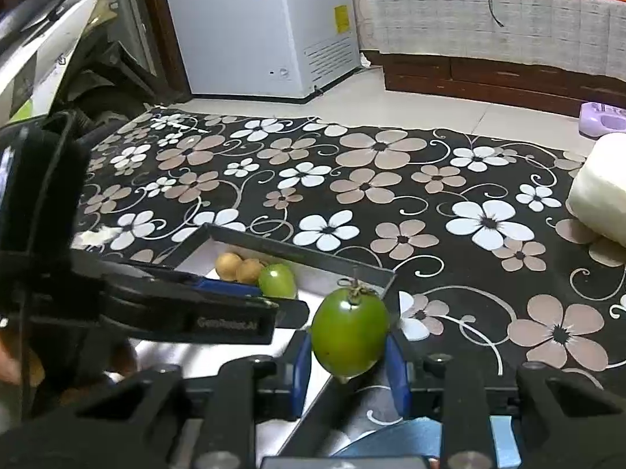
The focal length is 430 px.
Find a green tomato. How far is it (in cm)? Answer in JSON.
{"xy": [350, 338], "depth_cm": 13.2}
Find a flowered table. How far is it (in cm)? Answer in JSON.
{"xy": [454, 181], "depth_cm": 41.5}
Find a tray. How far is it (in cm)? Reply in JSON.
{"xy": [304, 252], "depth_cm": 29.1}
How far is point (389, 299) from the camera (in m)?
0.259
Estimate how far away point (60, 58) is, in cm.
92.7
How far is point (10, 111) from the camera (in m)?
0.838
